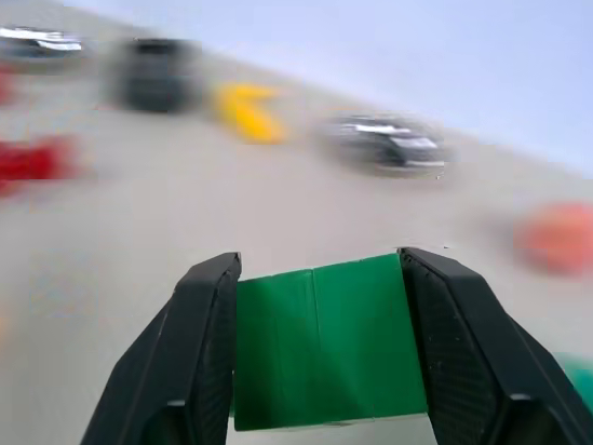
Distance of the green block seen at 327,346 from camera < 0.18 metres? yep
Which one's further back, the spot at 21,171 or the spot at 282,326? the spot at 21,171
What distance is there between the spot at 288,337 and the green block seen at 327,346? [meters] 0.008 metres
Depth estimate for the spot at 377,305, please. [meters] 0.088 metres
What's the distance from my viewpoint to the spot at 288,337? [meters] 0.088 metres
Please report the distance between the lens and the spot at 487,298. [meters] 0.071 metres
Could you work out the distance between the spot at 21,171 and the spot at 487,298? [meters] 0.398 metres
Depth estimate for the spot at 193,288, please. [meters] 0.077 metres
